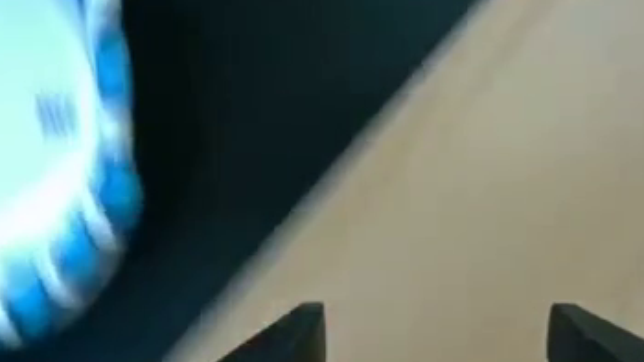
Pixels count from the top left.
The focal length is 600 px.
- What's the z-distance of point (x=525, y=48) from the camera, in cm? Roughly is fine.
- Maybe 18 centimetres.
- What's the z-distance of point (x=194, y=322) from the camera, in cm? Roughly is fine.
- Maybe 26 centimetres.
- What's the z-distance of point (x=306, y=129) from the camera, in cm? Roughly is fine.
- Maybe 24 centimetres.
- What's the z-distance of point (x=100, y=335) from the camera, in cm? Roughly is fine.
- Maybe 26 centimetres.
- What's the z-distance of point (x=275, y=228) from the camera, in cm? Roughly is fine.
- Maybe 25 centimetres.
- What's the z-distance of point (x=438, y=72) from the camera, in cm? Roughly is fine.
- Maybe 19 centimetres.
